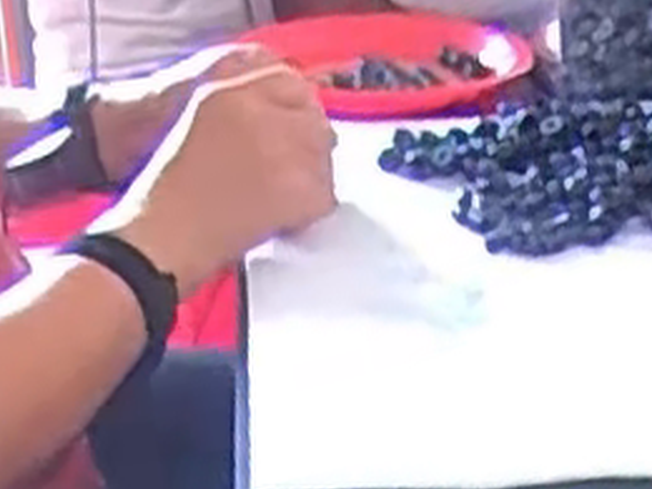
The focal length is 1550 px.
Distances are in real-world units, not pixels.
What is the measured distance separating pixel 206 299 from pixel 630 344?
0.24m

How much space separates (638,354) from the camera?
0.86 m

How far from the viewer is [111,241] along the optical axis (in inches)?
31.50

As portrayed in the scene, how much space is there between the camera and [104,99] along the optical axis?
1.02 metres

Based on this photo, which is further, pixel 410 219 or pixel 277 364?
pixel 410 219

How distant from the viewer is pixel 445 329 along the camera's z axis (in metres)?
0.79

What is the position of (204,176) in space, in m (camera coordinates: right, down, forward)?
(-0.066, -0.037, 0.858)

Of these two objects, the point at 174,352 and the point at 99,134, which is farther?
the point at 99,134

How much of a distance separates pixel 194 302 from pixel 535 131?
0.28 m

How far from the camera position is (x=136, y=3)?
1.72 meters

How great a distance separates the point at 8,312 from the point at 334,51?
2.045ft

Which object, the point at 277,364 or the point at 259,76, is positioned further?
the point at 259,76

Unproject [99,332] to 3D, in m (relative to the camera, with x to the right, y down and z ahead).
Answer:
(-0.106, 0.041, 0.729)

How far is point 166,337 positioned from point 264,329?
0.11 m

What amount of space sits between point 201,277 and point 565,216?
0.683 ft

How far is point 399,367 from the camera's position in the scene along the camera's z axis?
2.661ft

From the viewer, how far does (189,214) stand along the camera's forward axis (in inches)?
33.01

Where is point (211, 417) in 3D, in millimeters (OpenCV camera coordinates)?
(-66, 101, 907)

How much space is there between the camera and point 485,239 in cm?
87.2

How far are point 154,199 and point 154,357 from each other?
8.9 centimetres

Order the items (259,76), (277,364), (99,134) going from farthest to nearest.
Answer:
(99,134) > (259,76) > (277,364)

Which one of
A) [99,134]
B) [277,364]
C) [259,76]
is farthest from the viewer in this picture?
[99,134]

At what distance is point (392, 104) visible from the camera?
1.10 metres
